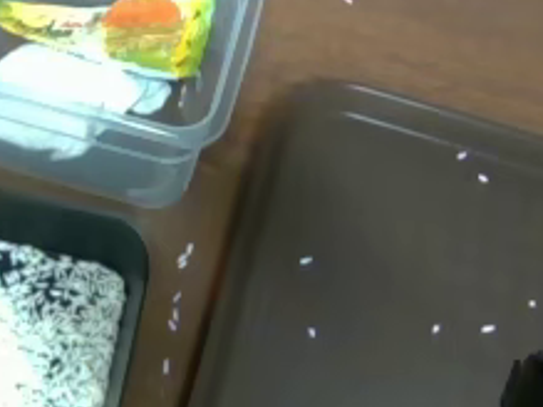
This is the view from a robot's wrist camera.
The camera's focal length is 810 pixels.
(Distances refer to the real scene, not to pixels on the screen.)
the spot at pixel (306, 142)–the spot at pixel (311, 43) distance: 0.074 meters
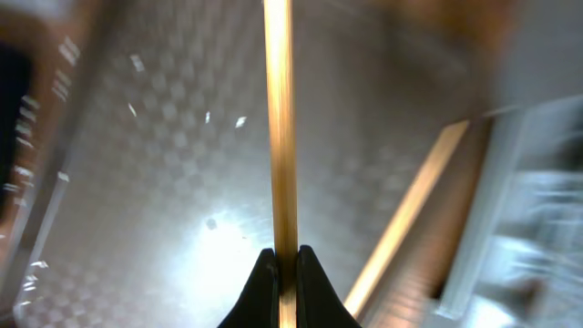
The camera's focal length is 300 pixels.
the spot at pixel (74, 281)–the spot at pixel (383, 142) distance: 0.297 meters
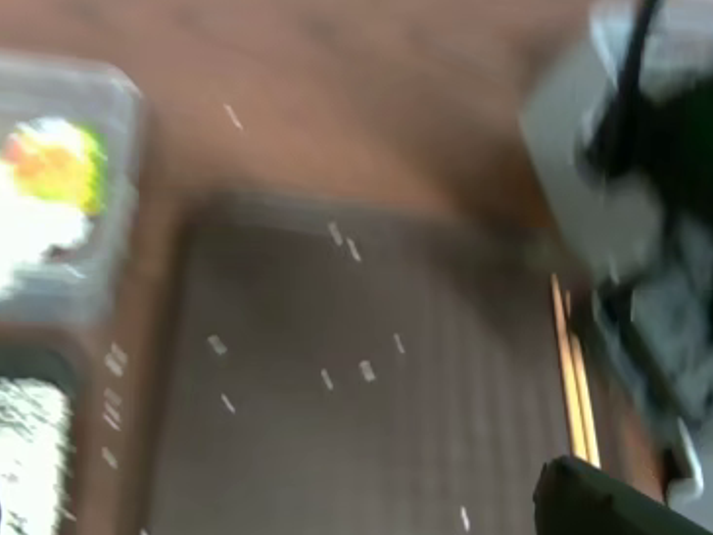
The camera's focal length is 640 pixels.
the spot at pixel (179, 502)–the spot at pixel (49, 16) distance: 0.389 meters
